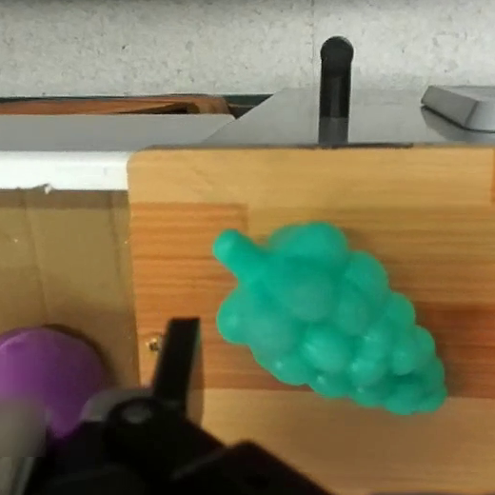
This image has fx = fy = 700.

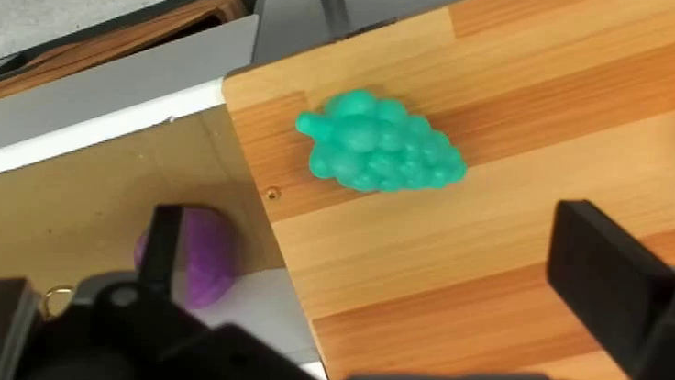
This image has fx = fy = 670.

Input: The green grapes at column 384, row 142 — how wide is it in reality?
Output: I'd put it at 4.1 cm.
